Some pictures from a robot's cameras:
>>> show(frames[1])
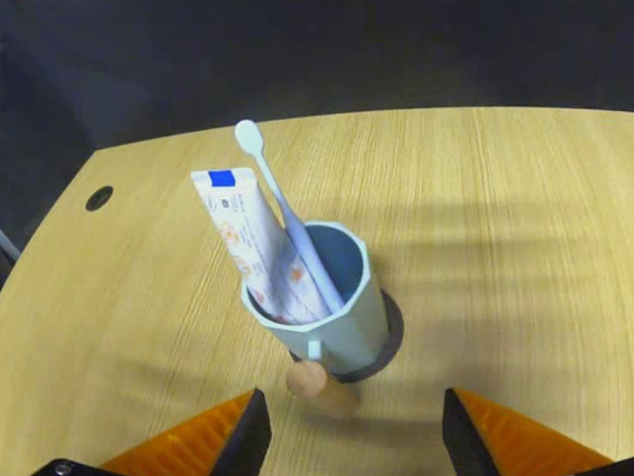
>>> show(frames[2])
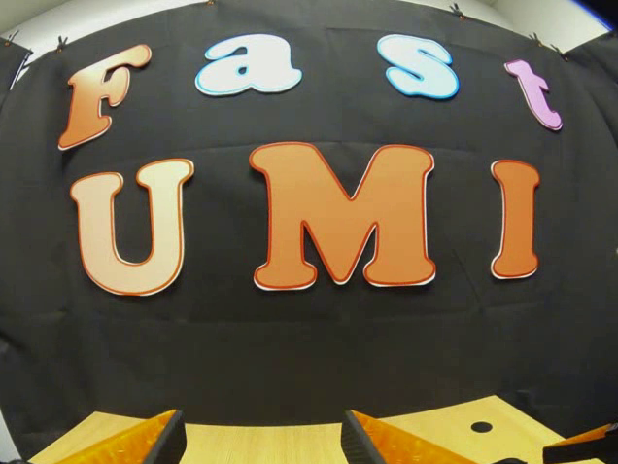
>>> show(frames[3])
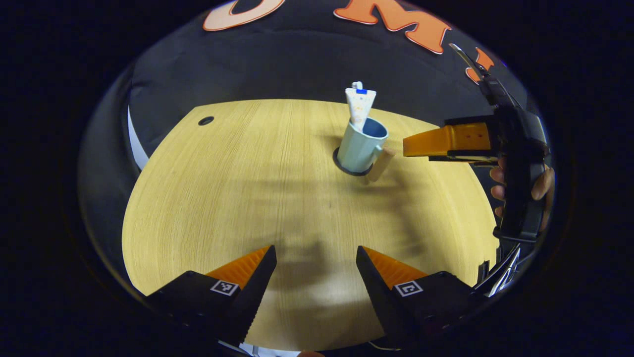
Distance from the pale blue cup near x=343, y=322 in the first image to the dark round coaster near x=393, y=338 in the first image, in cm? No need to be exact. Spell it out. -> Nine centimetres.
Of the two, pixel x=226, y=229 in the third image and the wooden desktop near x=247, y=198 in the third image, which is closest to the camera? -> Pixel x=226, y=229 in the third image.
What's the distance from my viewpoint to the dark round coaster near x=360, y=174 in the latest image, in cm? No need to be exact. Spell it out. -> Twenty-nine centimetres.
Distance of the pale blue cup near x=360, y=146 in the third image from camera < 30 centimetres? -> Yes.
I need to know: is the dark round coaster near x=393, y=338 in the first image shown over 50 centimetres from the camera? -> No.
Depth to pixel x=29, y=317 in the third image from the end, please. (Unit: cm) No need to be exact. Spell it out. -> Thirty-nine centimetres.
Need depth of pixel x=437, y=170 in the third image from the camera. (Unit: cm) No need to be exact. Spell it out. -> Thirty-three centimetres.
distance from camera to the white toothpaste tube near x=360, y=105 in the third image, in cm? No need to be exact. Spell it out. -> Nineteen centimetres.
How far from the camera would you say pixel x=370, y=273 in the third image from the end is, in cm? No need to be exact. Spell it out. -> Twenty-one centimetres.
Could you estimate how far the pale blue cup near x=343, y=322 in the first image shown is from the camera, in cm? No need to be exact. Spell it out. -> Twenty centimetres.
